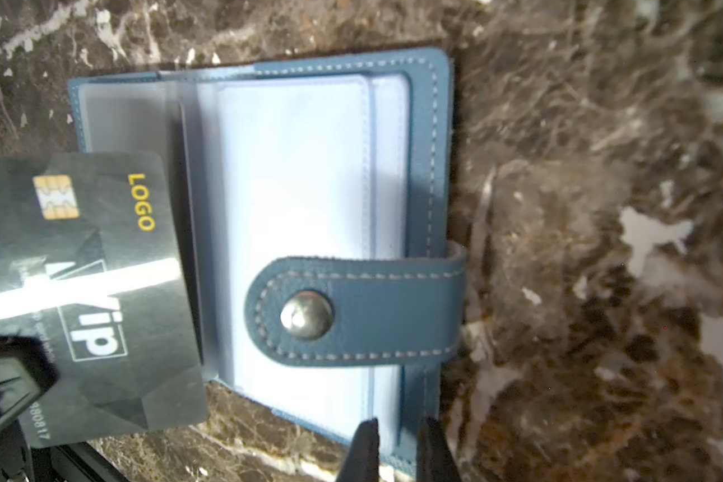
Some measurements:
Question: How far is the fingertip position from the card holder at [389, 287]? I need it in centimeters. Round it.
Answer: roughly 4 cm

Question: How far is the fingertip position from the black VIP credit card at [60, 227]? I need it in centimeters. Round it.
Answer: roughly 10 cm

